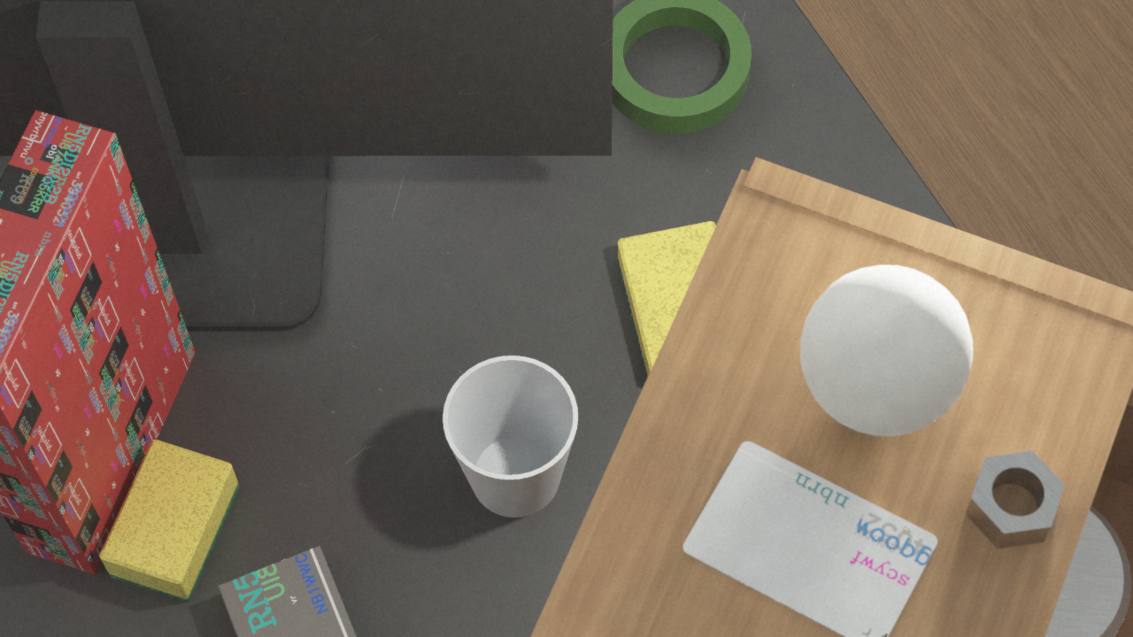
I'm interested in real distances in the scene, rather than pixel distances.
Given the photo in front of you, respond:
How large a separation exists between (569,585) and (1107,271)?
163.7 centimetres

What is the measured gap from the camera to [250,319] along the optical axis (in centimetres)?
156.7

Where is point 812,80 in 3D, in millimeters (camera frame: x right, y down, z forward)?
(175, -169, 1657)

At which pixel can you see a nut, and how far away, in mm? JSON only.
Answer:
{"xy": [1023, 476], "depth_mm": 907}

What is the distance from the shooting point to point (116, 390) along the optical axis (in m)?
1.434

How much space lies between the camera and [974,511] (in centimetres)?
90.0

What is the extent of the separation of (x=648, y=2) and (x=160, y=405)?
451 millimetres

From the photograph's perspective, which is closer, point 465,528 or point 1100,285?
point 1100,285

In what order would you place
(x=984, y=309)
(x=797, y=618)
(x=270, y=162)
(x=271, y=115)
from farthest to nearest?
1. (x=270, y=162)
2. (x=271, y=115)
3. (x=984, y=309)
4. (x=797, y=618)

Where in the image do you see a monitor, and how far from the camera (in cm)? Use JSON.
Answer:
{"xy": [296, 103], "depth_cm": 146.4}

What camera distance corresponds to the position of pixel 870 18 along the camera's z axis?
8.433 ft

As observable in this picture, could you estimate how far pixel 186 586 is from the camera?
57.93 inches

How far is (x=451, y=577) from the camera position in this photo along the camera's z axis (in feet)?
4.905

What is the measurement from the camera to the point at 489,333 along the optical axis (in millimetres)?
1571

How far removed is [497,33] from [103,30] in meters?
0.231

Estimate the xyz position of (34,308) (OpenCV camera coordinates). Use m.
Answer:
(-0.290, -0.006, 1.265)

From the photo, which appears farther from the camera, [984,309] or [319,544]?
[319,544]

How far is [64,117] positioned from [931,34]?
131.3 centimetres

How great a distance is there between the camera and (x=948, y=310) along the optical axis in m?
0.884
